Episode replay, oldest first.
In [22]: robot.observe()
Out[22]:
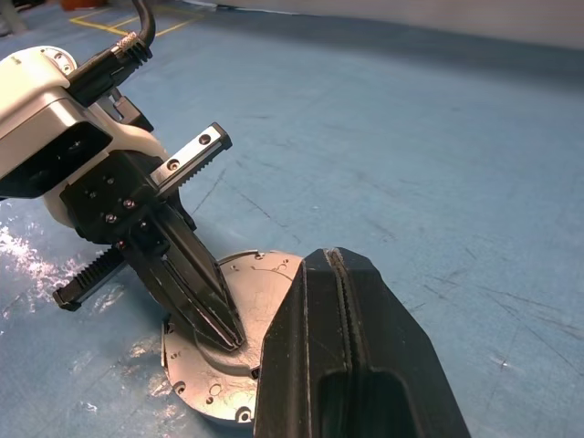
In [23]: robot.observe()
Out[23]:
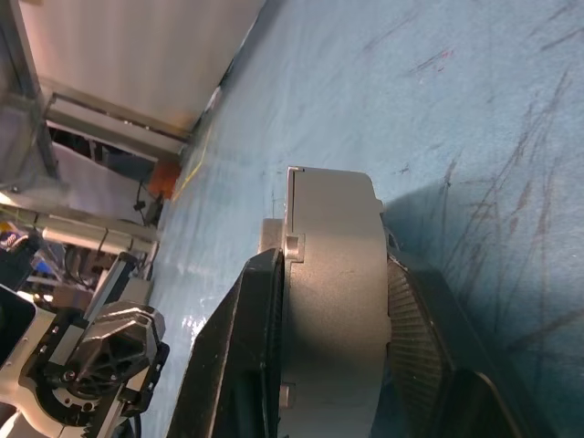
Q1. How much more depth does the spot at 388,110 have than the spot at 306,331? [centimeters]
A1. approx. 9.4 cm

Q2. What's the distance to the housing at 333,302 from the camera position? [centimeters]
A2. approx. 8.1 cm

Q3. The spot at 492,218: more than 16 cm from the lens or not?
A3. no

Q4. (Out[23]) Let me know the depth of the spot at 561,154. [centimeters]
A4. approx. 9.3 cm

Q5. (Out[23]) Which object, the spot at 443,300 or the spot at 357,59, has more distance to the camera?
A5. the spot at 357,59

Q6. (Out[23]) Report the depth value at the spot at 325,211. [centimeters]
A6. approx. 9.4 cm

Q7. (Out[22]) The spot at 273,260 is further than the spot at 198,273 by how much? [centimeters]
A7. approx. 4.5 cm

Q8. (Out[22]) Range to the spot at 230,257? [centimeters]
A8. approx. 21.0 cm

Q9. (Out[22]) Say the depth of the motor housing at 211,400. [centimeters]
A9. approx. 15.3 cm

